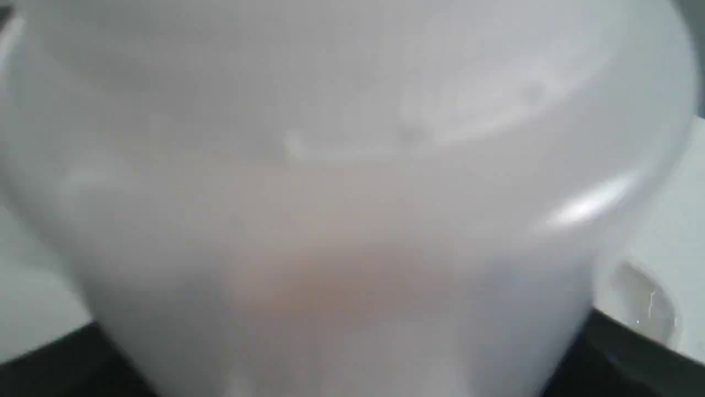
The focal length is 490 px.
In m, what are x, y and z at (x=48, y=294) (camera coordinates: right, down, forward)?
(-0.151, 0.053, 0.246)

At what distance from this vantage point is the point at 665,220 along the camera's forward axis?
0.312 metres

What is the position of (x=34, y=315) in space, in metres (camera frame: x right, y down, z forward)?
(-0.153, 0.062, 0.237)

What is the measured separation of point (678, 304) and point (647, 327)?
30 millimetres

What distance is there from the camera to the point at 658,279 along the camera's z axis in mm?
282

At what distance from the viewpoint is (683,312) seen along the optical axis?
26.9 centimetres

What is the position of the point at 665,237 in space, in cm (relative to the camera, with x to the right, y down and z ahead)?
(19.1, 3.1, 30.3)

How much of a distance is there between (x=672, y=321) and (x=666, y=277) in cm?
3.0

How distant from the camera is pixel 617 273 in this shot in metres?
0.281

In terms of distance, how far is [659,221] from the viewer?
1.018 ft

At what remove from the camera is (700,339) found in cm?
26.0

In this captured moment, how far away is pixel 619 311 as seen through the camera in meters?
0.263

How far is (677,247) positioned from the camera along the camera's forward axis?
0.299 metres

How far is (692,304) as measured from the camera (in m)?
0.274
